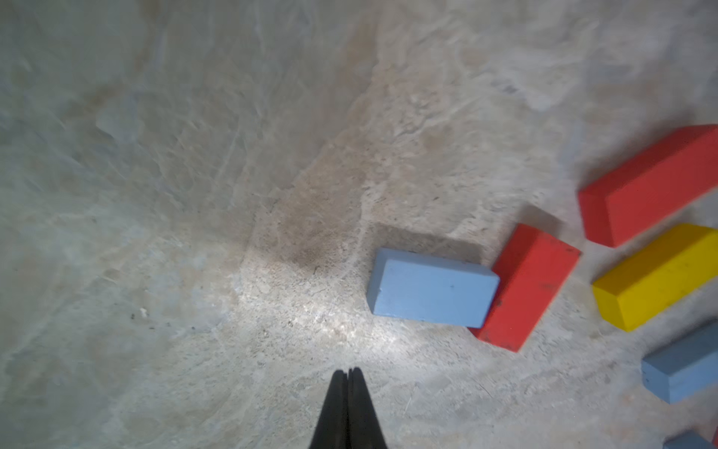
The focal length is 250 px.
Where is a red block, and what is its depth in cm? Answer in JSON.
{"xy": [537, 260], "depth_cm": 12.2}
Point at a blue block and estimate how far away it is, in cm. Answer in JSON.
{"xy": [430, 289], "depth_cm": 11.8}
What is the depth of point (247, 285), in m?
0.121
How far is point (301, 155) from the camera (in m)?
0.107
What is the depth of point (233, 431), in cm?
14.5
